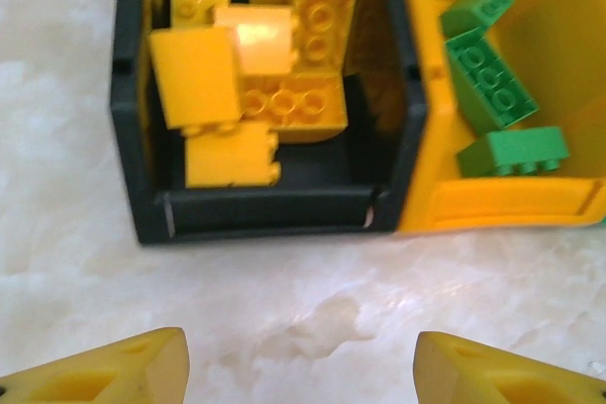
Relative to the yellow-orange bin near 562,37, is steering to the left a move toward or away from it? -> Away from.
Is a rightward sweep from the image centre the one that risks meeting the yellow-orange bin near 562,37? -> Yes.
